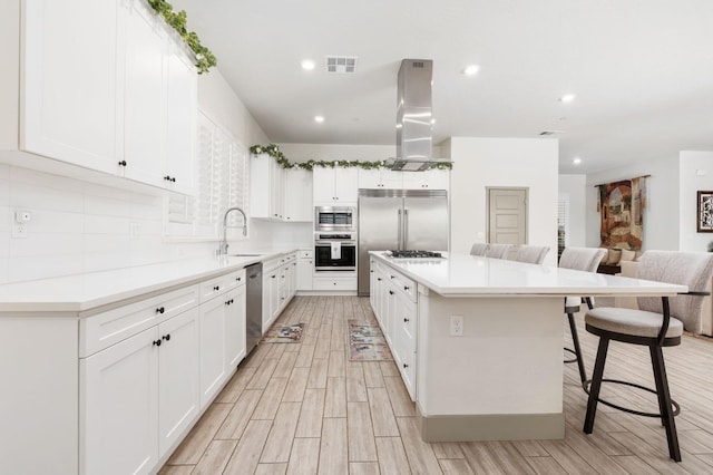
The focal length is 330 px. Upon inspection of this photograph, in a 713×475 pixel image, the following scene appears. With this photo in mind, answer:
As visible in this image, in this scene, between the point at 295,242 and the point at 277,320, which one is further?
the point at 295,242

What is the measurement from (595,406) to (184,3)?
399cm

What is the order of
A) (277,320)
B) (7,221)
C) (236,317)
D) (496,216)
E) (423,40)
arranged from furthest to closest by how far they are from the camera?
(496,216), (277,320), (423,40), (236,317), (7,221)

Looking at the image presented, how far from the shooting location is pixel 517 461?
169 centimetres

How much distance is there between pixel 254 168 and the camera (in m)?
5.01

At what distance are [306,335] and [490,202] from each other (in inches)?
172

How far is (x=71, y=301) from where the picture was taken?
1.05 metres

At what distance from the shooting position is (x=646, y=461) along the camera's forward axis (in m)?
1.70

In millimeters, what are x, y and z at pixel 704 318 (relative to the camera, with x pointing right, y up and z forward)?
(3783, -878, 3617)

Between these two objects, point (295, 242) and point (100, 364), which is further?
point (295, 242)

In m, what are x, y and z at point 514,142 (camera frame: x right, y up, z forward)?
(2.97, 1.79, 6.27)

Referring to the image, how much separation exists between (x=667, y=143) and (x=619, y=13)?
5398 millimetres

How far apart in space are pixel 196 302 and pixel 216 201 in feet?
6.61

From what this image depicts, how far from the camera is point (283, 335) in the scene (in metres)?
3.73

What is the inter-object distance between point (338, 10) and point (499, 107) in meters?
3.04

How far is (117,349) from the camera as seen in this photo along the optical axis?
122cm

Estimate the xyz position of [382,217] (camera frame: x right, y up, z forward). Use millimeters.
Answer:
(473, 352, 6016)

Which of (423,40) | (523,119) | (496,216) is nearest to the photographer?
(423,40)

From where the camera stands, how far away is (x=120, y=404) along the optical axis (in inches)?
48.9

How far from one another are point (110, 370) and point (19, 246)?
793 millimetres

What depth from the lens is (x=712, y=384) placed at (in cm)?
257

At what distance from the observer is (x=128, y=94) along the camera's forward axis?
1.74m
